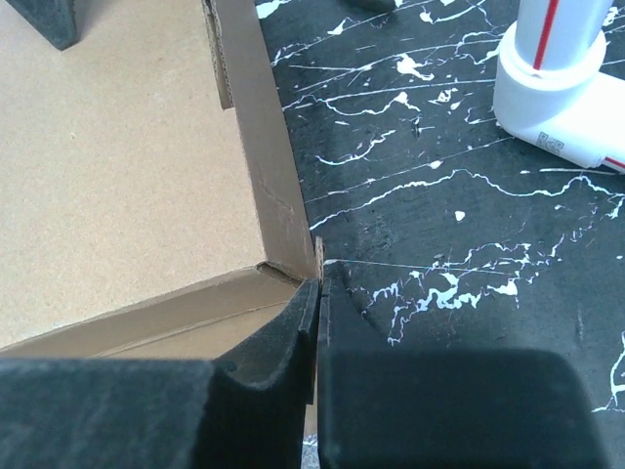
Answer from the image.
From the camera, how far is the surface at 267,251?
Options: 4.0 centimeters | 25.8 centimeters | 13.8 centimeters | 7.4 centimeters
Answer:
13.8 centimeters
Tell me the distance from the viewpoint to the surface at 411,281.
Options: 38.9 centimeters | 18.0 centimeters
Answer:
18.0 centimeters
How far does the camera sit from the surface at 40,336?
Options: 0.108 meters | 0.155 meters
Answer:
0.155 meters
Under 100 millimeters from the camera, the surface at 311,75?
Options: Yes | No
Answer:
No
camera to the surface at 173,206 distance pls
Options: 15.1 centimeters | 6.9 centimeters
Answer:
15.1 centimeters
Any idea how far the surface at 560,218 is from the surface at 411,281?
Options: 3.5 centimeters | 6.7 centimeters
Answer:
6.7 centimeters
